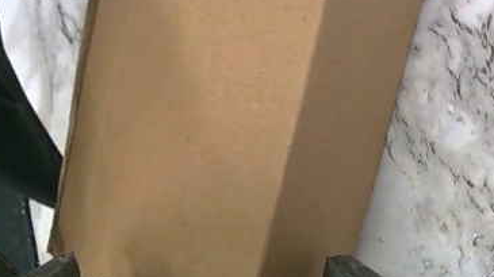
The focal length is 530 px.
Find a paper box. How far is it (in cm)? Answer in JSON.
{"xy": [249, 104], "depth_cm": 13.6}
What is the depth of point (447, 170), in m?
0.15
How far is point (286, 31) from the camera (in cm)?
12.9
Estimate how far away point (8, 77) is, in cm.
18.8
